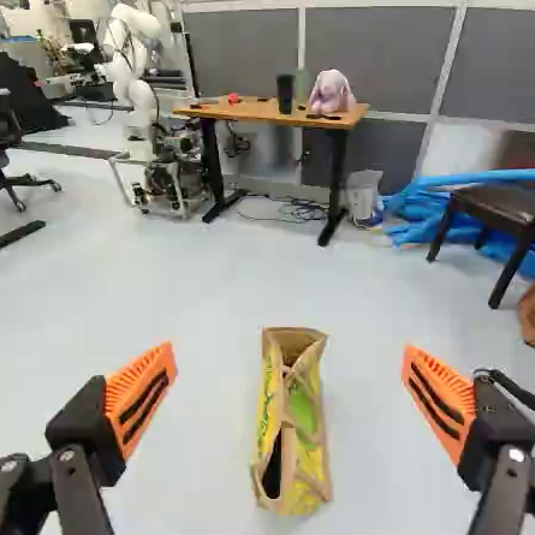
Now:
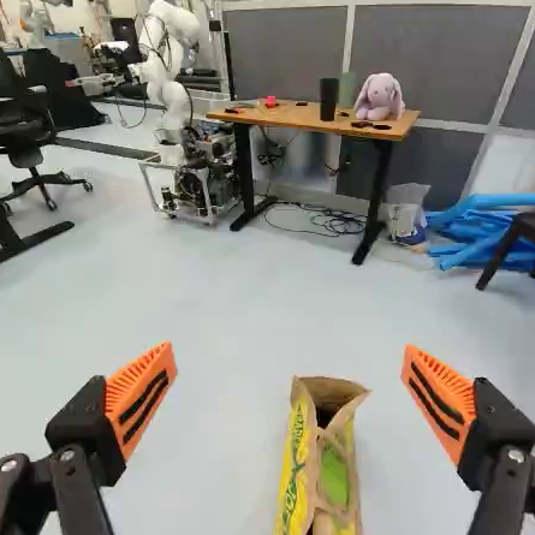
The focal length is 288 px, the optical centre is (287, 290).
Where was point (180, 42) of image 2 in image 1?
[143, 43]
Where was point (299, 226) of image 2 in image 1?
[269, 215]
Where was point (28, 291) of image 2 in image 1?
[5, 288]
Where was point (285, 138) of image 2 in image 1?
[250, 132]
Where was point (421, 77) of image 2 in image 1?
[368, 73]
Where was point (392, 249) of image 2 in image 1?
[352, 231]
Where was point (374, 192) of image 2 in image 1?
[333, 180]
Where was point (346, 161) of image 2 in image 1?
[306, 151]
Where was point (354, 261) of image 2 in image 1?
[319, 244]
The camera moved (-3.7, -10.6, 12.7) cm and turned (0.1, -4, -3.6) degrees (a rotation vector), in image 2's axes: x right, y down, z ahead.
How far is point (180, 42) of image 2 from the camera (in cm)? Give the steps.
In image 1: (143, 43)
Lens distortion: small
With the camera's turn undone = (143, 43) rotated by (-0.1, 4, 3.6) degrees = (183, 43)
Disparity in x = 183 - 180 = 3 px, too small to triangulate
Depth ~ 129.5 cm
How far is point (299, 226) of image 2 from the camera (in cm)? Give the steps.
In image 1: (269, 215)
Lens distortion: small
With the camera's turn undone = (269, 215) rotated by (-0.1, 4, 3.6) degrees = (294, 215)
Disparity in y = 215 - 226 = -11 px
Pixels from centre = 215 - 290 = -75 px
Depth = (focal length * move down - pixels from centre * move ahead) / disparity = (288 * (-10.6) - (-75) * 12.7) / (-11) = (-3052.8 - (-952.5)) / (-11) = -2100.3 / (-11) = 190.9 cm
